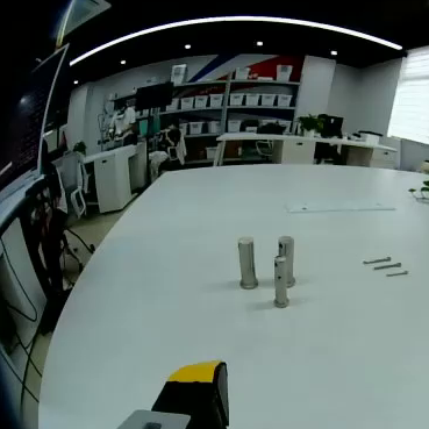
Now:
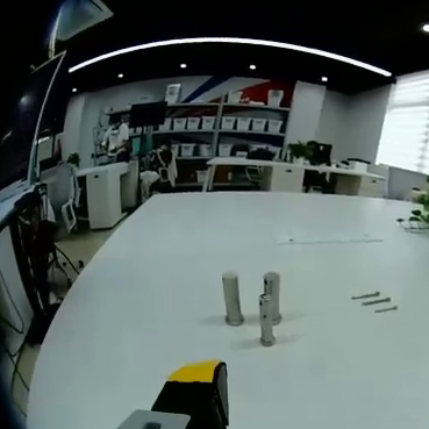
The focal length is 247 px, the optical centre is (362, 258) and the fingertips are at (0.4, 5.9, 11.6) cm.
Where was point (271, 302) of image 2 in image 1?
[286, 264]
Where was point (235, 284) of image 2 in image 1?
[250, 249]
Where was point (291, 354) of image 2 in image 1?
[303, 316]
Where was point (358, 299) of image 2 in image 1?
[370, 264]
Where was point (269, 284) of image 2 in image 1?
[283, 247]
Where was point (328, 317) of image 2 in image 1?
[339, 281]
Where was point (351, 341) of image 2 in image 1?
[362, 304]
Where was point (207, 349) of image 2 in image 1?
[220, 314]
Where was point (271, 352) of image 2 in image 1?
[284, 314]
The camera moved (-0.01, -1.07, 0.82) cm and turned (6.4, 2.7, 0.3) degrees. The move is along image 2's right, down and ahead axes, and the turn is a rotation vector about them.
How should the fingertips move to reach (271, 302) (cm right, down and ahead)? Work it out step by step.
In image 1: (286, 264)
Lens distortion: small
With the camera's turn undone = (286, 264) rotated by (-6.4, -2.7, -0.3) degrees = (272, 293)
Parallax in y = 293 - 302 = -9 px, too small to triangulate
Depth ~ 24.5 cm
Right of the camera ~ -9.6 cm
Down from the camera ~ 4.7 cm
Offset = (right, down, depth) - fingertips = (-9.6, 4.7, 24.5) - (0.4, 5.9, 11.6) = (-10.0, -1.2, 12.9) cm
Between the fingers? no
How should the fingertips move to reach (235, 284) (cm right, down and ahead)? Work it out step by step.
In image 1: (250, 249)
Lens distortion: too large to triangulate
Depth ~ 25.3 cm
Right of the camera ~ -14.4 cm
Down from the camera ~ 2.9 cm
Offset = (right, down, depth) - fingertips = (-14.4, 2.9, 25.3) - (0.4, 5.9, 11.6) = (-14.8, -3.0, 13.7) cm
Between the fingers? no
